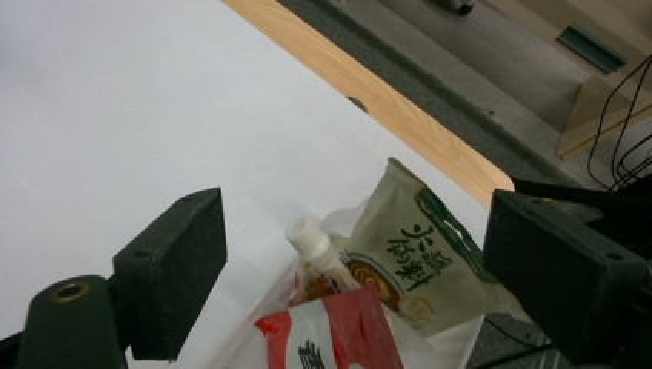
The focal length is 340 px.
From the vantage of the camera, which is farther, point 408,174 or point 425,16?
point 425,16

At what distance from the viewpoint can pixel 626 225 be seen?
1.04m

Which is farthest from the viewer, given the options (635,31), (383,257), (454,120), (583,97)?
(583,97)

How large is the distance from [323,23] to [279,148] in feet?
3.94

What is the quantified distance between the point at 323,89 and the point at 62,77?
11.38 inches

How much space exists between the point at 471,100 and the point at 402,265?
132.4cm

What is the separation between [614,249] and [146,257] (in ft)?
0.30

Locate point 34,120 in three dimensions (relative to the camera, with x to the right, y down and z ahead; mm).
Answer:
(-286, -62, 326)

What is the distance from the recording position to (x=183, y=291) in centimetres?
7.4

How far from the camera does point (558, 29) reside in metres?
1.11

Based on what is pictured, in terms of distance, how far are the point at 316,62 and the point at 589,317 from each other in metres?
0.46

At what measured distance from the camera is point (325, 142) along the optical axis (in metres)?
0.40

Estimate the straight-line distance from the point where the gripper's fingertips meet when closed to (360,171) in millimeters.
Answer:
283

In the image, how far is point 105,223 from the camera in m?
0.30

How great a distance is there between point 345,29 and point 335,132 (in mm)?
1169

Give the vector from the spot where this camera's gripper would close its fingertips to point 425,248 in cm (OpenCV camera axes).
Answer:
(6.8, 4.3, 14.5)

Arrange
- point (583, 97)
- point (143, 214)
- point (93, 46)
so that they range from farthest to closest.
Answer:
point (583, 97) → point (93, 46) → point (143, 214)

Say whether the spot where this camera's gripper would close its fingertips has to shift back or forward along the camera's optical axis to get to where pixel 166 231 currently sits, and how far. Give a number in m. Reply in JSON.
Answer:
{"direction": "back", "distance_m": 0.040}

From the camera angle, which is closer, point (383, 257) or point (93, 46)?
point (383, 257)

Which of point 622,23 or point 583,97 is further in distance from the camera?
point 583,97

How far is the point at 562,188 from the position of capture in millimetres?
1148

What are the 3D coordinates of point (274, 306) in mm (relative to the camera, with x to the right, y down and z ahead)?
(-46, 111, 301)

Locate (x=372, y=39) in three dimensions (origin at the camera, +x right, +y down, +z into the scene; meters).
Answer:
(0.204, -0.620, 1.425)

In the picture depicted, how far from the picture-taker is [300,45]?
0.48 metres

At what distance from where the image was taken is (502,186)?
46.1cm

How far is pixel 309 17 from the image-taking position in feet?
4.59

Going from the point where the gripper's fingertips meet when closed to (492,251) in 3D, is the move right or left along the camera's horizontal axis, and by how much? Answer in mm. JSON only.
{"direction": "right", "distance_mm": 39}
